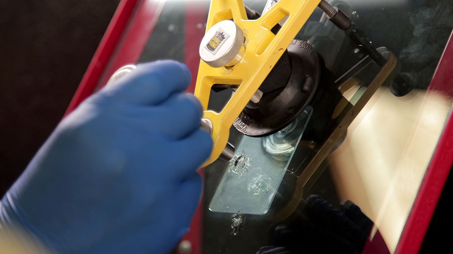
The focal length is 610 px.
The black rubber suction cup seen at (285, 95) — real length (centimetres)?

7 cm

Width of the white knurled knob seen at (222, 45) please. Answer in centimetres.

3 cm

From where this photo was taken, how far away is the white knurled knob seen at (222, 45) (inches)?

14 in

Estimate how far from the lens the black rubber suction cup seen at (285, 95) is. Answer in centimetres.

42 cm

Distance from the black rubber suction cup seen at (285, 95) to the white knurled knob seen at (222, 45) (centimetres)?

7 cm

